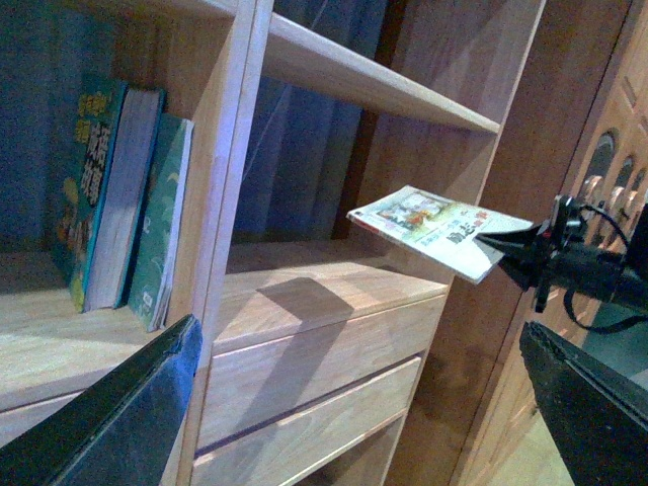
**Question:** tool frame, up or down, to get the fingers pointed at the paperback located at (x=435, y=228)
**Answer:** Down.

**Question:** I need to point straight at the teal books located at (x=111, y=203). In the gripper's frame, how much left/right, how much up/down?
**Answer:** 8.9 inches to the left, 3.9 inches down.

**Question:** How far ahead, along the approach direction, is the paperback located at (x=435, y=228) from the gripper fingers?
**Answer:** 13.7 inches.

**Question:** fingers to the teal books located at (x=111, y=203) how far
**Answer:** 15.5 inches.

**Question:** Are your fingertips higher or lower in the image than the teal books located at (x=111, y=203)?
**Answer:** Lower.

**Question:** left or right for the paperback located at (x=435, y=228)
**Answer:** Right.

